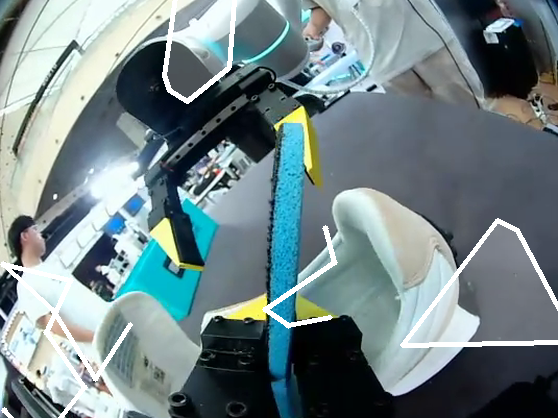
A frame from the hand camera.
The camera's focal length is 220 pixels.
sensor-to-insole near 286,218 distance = 0.059 m
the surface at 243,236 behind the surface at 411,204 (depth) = 0.280 m
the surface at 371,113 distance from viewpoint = 0.447 m
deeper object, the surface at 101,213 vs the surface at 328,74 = the surface at 101,213
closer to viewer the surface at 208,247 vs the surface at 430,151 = the surface at 430,151
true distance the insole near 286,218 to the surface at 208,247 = 0.591 m
